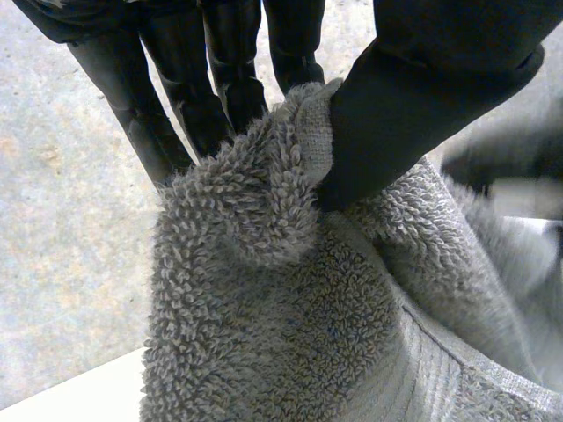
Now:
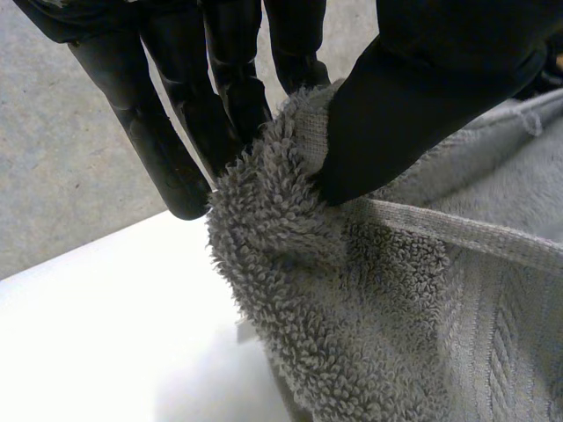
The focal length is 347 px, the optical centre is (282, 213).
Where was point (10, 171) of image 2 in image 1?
[81, 290]
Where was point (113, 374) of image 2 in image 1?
out of view
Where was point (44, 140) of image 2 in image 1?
[110, 263]
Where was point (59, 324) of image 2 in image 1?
out of view
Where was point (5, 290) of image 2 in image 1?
[63, 398]
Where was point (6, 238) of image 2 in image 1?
[69, 346]
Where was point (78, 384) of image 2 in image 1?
out of view
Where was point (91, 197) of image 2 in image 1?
[141, 310]
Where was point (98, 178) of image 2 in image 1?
[149, 293]
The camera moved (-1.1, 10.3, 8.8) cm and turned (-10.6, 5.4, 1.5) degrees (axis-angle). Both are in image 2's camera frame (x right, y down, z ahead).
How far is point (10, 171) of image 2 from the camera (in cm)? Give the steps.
In image 1: (81, 290)
Lens distortion: small
With the camera's turn undone = (81, 290) rotated by (10.6, -5.4, -1.5) degrees = (42, 233)
Shift in y = 233 − 171 = 62 px
Pixels from centre = 233 − 213 = 20 px
Depth = (focal length × move down − pixels from centre × move ahead) ÷ shift = (347 × 10.3 − 20 × 8.8) ÷ 62 = (3574.1 − 176) ÷ 62 = 3398.1 ÷ 62 = 54.8 cm
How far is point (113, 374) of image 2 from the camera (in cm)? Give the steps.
In image 1: out of view, so can't triangulate
Depth by eye ≈ 33.0 cm
